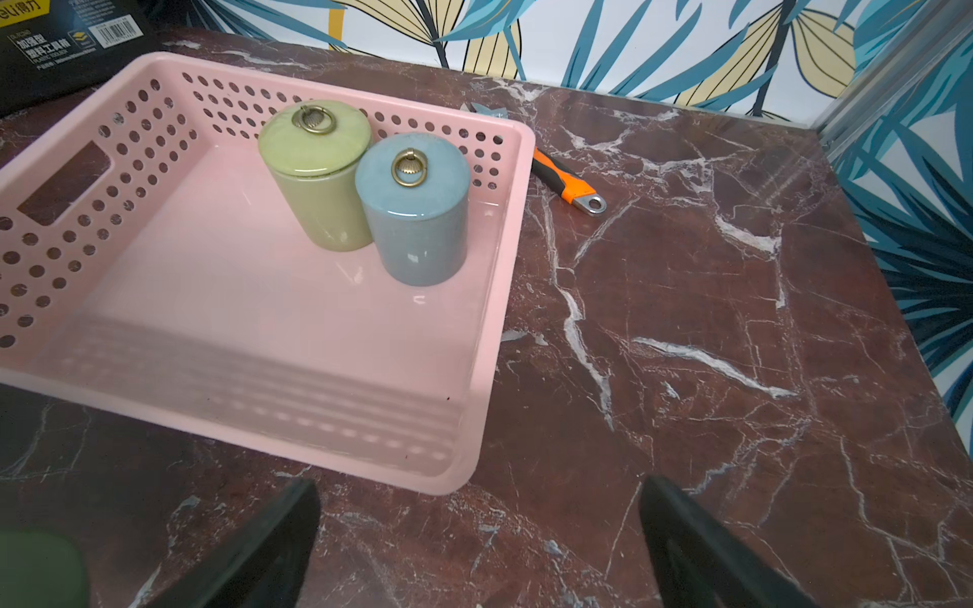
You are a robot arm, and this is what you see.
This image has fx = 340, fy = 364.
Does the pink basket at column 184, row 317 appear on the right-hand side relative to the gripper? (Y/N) N
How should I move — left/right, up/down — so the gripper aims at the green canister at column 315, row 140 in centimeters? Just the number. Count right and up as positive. (-11.4, +7.4)
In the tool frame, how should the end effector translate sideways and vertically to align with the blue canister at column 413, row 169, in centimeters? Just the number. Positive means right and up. (-4.5, +5.8)
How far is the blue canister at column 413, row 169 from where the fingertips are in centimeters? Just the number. 19.0
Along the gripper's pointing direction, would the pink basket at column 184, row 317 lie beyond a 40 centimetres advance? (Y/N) N
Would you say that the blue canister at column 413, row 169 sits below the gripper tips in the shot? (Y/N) N
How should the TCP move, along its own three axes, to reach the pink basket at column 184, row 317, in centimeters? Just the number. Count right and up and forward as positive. (-23.5, -4.5, +17.1)
